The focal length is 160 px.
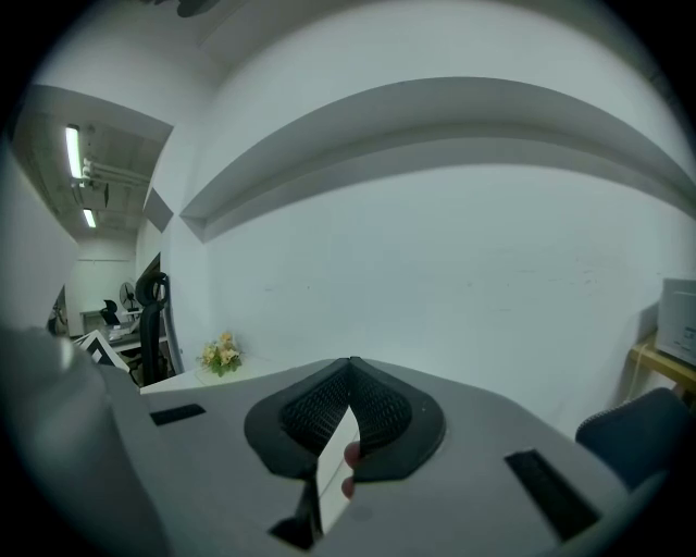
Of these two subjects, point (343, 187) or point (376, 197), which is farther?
point (343, 187)

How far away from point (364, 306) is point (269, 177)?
1.953ft

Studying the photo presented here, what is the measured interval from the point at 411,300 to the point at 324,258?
0.860ft

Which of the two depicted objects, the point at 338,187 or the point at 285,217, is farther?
the point at 285,217

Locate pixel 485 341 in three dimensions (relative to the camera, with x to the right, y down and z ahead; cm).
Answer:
(32.9, 15.3, 31.5)

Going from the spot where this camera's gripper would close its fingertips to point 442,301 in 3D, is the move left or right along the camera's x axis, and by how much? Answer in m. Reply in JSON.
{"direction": "right", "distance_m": 0.226}

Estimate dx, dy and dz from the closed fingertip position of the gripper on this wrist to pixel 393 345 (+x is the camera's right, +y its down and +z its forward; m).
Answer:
(0.120, 0.121, 0.291)

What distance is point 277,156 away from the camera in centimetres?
43.9

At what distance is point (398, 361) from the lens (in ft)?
1.283

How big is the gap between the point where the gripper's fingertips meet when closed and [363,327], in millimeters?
332

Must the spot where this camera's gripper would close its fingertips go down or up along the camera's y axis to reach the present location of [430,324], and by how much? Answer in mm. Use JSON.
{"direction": "down", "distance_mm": 61}

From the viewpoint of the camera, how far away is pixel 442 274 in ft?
1.169

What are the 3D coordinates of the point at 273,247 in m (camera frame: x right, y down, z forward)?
(-0.264, -0.105, 0.539)

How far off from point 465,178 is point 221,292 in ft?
3.358

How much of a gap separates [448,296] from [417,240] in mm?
152

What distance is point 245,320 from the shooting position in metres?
0.605

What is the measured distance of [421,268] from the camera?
14.69 inches

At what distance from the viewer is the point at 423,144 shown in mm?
357

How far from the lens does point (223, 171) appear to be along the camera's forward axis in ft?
1.437

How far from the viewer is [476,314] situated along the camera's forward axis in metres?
0.326

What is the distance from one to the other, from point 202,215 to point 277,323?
2.542 feet

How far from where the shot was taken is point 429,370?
363 mm

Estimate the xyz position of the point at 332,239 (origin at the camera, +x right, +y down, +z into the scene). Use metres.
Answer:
(-0.048, -0.107, 0.456)

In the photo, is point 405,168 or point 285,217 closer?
point 405,168

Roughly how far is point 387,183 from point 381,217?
9.8 cm
